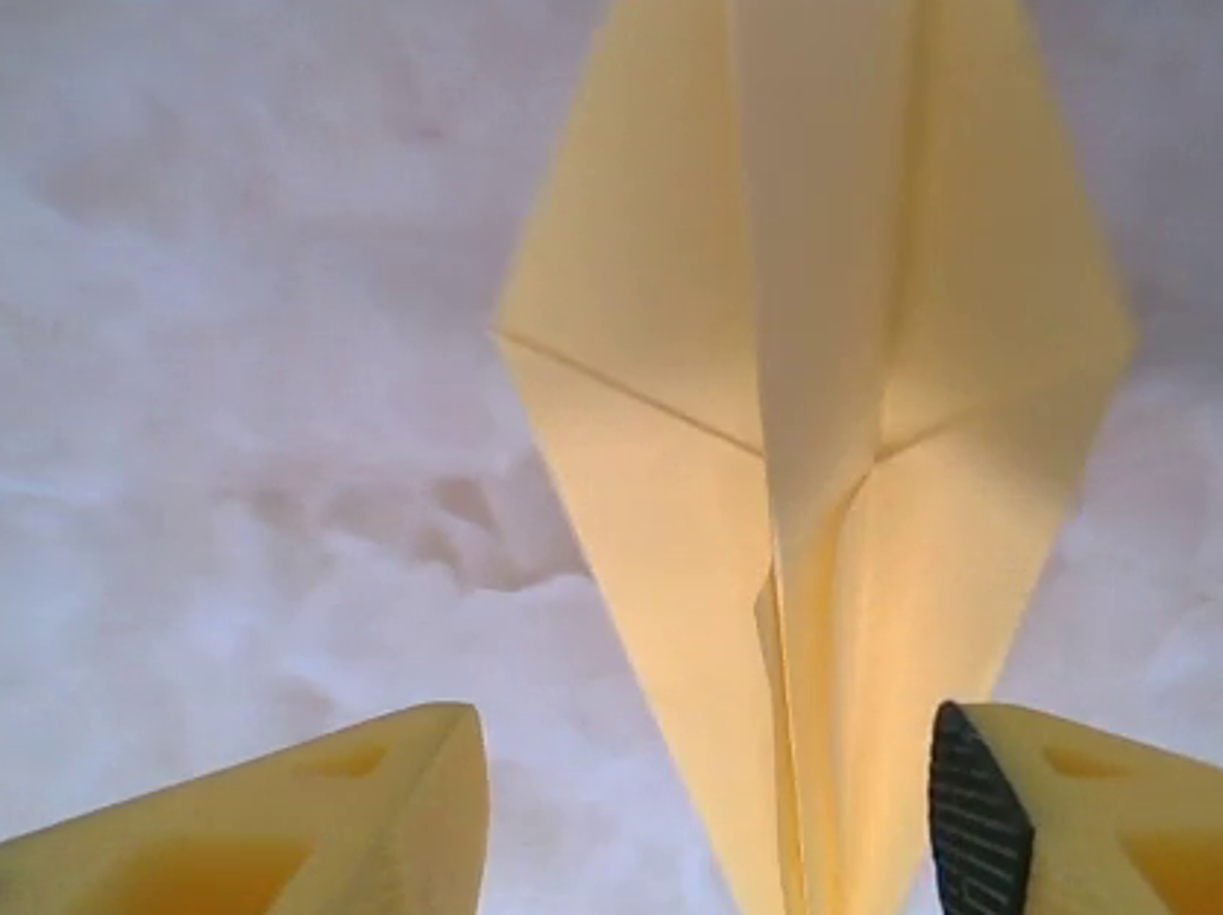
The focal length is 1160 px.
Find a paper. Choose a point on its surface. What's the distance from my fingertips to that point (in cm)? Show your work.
Where the fingertips would meet: at (718, 759), depth: about 9.3 cm
Paper: at (816, 332), depth: about 20.8 cm
Forward = object depth - fingertip depth = 20.8 - 9.3 = 11.5 cm
Right of the fingertips: about 1.9 cm
Down from the fingertips: about -3.4 cm
Distance = sqrt(forward^2 + right^2 + down^2) = sqrt(11.5^2 + 1.9^2 + (-3.4)^2) = 12.1 cm
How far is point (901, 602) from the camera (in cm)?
20.1
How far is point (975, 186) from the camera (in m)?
0.21
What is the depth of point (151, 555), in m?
0.22
